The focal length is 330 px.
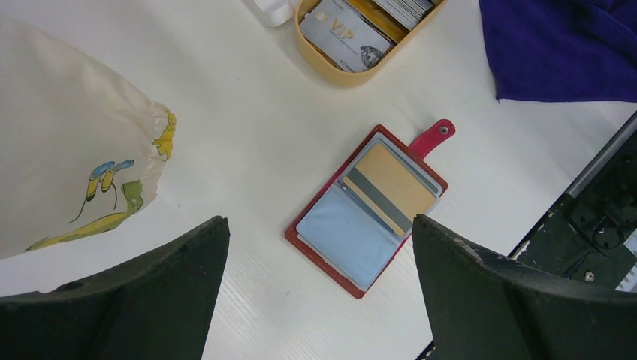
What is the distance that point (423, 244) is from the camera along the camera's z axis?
0.426 feet

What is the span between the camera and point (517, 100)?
0.38 m

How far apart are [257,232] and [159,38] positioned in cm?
22.5

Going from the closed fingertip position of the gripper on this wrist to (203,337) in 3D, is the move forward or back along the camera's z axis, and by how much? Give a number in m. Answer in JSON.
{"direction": "back", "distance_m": 0.033}

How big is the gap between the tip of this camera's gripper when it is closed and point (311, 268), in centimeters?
19.4

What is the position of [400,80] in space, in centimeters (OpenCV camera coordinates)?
(8.7, -11.3, 36.5)

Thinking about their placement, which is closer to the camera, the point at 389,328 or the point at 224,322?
the point at 224,322

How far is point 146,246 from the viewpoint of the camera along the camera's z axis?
31.2cm

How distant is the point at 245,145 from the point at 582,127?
0.40m

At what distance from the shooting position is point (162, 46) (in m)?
0.33

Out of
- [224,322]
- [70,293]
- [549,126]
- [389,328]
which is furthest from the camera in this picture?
[549,126]

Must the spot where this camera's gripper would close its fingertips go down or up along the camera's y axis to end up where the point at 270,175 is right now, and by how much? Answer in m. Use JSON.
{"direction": "up", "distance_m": 0.024}

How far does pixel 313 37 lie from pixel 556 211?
33.5 centimetres

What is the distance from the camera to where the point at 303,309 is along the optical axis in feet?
1.06

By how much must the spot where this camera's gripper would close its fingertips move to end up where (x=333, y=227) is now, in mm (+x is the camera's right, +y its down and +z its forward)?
(12, 28, 178)

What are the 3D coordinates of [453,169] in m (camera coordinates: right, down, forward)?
(0.145, -0.013, 0.362)

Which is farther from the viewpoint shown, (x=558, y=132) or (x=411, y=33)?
(x=558, y=132)

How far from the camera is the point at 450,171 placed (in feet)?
1.19

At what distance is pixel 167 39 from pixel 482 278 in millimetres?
368

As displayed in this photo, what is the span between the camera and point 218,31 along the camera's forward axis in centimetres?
34.4

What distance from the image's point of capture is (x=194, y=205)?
32.2cm

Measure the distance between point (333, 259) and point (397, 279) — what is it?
75mm

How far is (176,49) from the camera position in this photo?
1.102ft

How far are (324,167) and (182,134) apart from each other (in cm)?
14.8

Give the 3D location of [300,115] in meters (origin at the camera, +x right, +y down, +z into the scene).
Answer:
(-0.025, -0.070, 0.346)

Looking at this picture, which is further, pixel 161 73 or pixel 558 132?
pixel 558 132

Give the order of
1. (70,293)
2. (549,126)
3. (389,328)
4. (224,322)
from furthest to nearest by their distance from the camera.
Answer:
(549,126) → (389,328) → (224,322) → (70,293)
